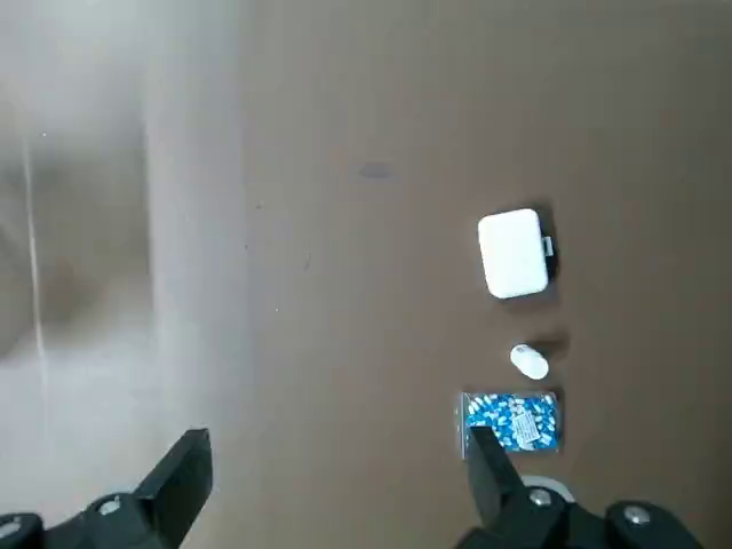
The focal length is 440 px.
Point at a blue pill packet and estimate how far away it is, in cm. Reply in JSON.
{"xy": [524, 422], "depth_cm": 61.2}
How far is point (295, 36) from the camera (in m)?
0.572
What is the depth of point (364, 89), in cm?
57.8
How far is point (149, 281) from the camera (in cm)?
60.5
